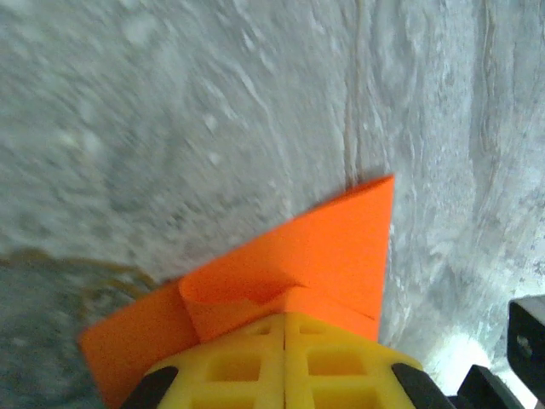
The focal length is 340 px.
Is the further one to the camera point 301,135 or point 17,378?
point 301,135

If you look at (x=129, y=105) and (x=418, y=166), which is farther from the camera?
(x=418, y=166)

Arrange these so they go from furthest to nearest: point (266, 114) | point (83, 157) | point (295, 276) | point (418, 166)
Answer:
point (418, 166)
point (295, 276)
point (266, 114)
point (83, 157)

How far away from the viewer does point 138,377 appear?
0.07m

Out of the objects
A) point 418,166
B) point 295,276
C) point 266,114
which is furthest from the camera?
point 418,166

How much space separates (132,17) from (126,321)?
51 mm

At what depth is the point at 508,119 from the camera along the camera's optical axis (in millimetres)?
220

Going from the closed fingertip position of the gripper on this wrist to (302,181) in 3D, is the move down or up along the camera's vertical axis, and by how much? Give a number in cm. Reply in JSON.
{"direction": "up", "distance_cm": 4.1}

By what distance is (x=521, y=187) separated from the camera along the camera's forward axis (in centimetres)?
32.4

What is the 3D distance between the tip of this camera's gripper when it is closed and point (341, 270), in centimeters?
2.8

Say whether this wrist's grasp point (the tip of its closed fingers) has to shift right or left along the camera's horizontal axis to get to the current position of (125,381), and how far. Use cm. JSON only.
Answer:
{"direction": "left", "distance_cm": 3.1}

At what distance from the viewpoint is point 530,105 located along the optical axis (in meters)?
0.26

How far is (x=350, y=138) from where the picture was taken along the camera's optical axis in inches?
3.76

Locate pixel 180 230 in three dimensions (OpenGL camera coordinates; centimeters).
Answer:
(-1.8, -0.5, -6.3)

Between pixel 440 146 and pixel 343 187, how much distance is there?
0.240ft

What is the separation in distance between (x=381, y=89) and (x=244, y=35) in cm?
5.4

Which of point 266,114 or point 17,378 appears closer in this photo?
point 17,378

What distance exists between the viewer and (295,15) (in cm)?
7.0

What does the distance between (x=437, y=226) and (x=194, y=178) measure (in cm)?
14.6

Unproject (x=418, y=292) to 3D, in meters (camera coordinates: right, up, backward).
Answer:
(0.075, -0.046, -0.176)

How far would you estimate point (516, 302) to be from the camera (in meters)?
0.15

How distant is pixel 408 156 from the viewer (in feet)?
0.41

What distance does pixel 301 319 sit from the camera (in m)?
0.08

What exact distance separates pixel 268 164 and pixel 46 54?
44mm

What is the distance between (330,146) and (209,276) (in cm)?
4.6

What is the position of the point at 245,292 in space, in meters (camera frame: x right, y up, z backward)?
(-0.007, -0.021, -0.081)

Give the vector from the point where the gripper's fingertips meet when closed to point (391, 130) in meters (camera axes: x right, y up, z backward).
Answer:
(0.037, 0.060, -0.018)
